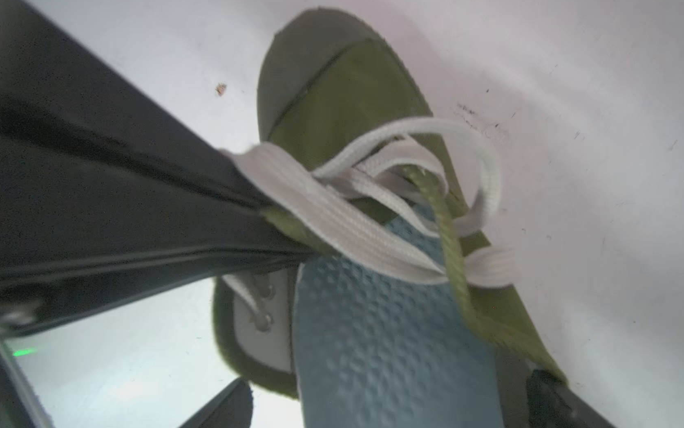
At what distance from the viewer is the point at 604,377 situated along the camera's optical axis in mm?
132

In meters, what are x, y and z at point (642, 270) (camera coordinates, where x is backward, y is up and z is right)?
(-0.132, -0.028, 0.160)

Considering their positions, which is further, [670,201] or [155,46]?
[155,46]

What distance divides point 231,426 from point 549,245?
0.561 ft

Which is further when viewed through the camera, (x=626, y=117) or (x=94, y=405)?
(x=94, y=405)

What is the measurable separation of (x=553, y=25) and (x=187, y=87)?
0.885ft

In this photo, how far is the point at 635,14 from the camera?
14.8cm

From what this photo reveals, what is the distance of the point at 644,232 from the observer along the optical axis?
134mm

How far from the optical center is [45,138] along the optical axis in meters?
0.055

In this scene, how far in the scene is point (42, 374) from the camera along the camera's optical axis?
274mm

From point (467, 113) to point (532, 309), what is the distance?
0.379 feet

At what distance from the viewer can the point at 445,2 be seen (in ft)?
0.600

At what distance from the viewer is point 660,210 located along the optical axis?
133 millimetres

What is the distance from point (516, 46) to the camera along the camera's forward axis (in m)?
0.166

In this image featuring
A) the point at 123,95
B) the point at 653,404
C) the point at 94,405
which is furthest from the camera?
the point at 94,405

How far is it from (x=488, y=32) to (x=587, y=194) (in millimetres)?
110

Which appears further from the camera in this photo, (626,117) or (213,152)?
(626,117)

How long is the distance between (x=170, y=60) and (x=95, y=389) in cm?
27.6

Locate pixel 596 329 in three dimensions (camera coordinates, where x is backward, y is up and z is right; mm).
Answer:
(-136, -58, 138)

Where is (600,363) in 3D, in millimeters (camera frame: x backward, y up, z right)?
(-134, -75, 139)

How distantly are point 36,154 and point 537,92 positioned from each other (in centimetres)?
20.8

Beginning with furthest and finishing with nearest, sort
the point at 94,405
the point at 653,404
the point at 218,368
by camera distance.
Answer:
the point at 94,405 → the point at 218,368 → the point at 653,404

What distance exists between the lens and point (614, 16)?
0.497 feet
